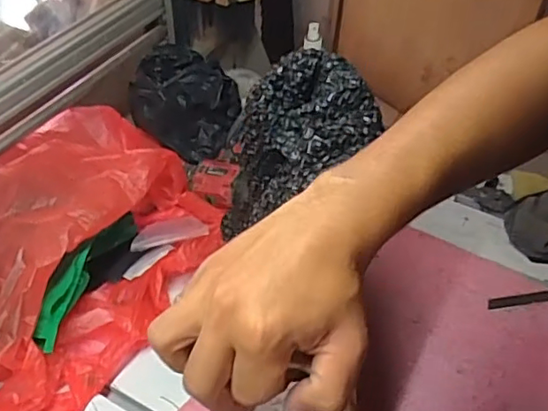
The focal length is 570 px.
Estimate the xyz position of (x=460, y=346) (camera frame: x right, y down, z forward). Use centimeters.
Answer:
(20.6, 15.6, 64.0)

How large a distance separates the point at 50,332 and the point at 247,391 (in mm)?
365

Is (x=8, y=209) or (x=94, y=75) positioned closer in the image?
(x=8, y=209)

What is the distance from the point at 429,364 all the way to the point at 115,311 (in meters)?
0.36

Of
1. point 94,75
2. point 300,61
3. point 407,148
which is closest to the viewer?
point 407,148

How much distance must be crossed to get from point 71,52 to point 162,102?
139 millimetres

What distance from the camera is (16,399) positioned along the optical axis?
55.9 centimetres

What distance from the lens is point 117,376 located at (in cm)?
64.3

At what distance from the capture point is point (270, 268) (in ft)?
0.99

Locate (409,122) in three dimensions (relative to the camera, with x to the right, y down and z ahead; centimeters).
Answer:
(8.3, -5.1, 36.2)

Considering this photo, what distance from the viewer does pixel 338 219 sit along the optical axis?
1.051ft

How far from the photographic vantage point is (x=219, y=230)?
0.74 m

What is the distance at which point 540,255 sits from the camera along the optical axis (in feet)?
2.61

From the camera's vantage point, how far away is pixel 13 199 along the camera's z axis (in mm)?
609

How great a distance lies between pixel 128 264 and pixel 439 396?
402 millimetres

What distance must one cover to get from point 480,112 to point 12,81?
1.841 feet

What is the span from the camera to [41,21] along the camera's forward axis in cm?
105.0

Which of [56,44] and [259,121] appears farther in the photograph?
[56,44]

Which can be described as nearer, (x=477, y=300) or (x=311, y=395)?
(x=311, y=395)

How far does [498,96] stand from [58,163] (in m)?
0.50

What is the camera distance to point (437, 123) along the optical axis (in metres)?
0.36

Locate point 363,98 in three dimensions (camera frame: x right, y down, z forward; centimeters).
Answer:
(7.5, -9.0, 49.4)

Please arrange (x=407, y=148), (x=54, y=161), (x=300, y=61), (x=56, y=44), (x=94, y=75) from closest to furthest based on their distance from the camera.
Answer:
1. (x=407, y=148)
2. (x=300, y=61)
3. (x=54, y=161)
4. (x=56, y=44)
5. (x=94, y=75)
